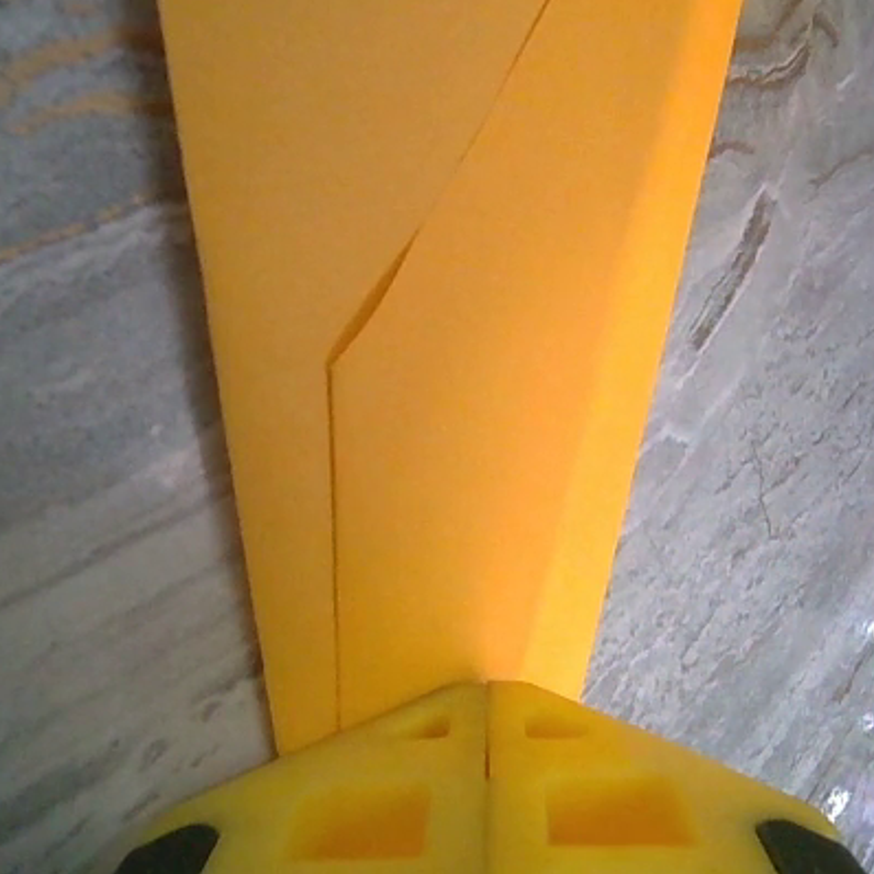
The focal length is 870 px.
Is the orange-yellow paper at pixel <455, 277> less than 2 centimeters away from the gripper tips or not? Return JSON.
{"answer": false}
